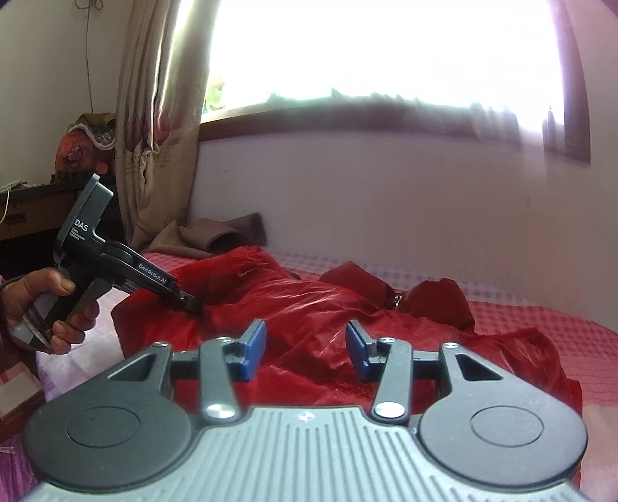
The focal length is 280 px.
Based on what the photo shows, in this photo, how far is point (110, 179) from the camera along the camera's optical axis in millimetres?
965

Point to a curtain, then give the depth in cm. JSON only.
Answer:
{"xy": [155, 116], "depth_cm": 77.6}

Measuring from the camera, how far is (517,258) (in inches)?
18.35

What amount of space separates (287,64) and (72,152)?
3.115 feet

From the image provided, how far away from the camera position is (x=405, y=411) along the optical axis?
58 millimetres

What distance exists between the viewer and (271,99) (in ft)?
2.541

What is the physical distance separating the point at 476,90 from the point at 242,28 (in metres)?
0.835

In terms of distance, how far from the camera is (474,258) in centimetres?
52.1

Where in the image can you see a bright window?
(367, 50)

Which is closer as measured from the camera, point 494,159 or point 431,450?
point 431,450

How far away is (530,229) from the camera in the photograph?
44.0 centimetres

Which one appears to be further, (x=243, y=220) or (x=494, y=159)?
(x=243, y=220)

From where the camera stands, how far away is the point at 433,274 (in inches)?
22.73

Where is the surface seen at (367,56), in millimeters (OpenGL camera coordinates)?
(160, 526, -591)

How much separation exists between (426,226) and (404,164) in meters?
0.141

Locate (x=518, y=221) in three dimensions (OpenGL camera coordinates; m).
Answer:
(0.423, 0.079, -0.451)

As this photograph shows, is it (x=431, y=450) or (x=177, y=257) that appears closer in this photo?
(x=431, y=450)

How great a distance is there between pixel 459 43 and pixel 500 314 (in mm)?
594

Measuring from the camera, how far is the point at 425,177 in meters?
0.544
